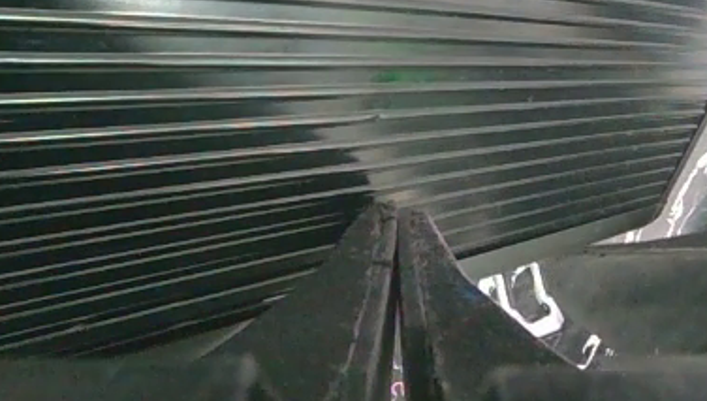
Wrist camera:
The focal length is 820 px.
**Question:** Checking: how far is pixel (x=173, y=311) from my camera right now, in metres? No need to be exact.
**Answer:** Close to 0.13m.

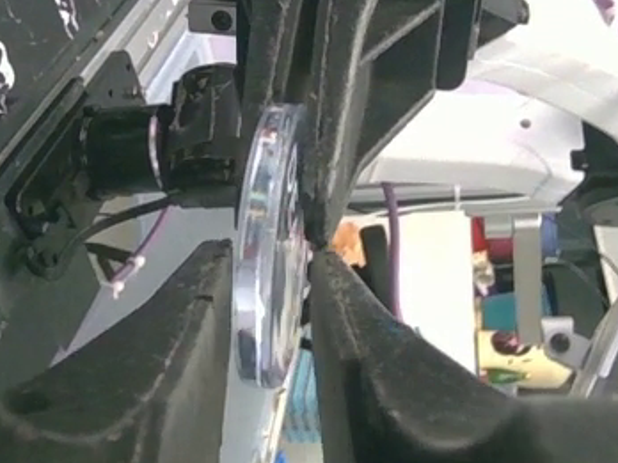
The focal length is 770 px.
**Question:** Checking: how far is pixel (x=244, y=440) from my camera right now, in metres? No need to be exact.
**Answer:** Close to 0.86m.

